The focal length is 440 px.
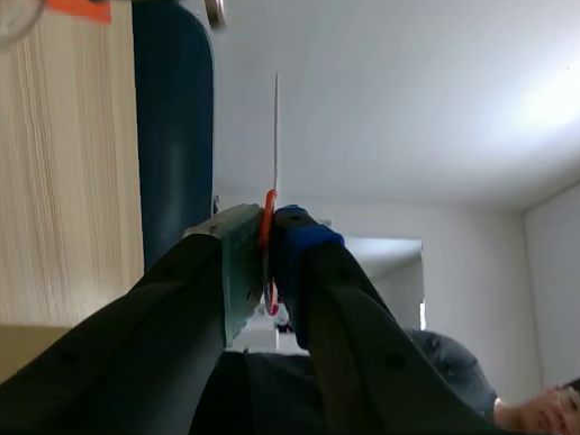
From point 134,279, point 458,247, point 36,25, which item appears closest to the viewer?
point 36,25

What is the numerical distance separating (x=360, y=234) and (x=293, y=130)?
1.052 m

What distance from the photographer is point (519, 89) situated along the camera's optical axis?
65.39 inches

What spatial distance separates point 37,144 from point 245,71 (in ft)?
4.831

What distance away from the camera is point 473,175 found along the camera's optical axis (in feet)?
7.993

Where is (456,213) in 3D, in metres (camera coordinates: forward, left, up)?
(2.933, -1.133, 0.031)

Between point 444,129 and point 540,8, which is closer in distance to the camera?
point 540,8

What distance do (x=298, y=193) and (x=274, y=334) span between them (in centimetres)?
90.5

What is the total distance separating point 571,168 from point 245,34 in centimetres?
184.9

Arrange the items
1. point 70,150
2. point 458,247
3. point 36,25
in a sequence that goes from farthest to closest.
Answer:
point 458,247 → point 70,150 → point 36,25

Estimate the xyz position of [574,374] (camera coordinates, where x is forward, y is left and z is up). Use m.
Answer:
(2.352, -1.580, -0.875)

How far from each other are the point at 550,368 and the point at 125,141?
287.6 centimetres

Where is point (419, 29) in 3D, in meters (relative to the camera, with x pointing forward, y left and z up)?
(1.408, -0.426, 0.616)

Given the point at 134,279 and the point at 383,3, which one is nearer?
the point at 134,279

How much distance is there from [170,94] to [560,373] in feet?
9.138

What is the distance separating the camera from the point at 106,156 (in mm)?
436

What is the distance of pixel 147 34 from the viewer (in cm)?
52.2

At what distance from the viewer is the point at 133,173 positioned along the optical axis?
51.9 centimetres

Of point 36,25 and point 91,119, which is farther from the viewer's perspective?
point 91,119

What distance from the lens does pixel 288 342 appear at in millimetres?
2797

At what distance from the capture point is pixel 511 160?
2.219 metres

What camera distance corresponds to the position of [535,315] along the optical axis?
2722mm

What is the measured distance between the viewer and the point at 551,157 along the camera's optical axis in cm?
215.8
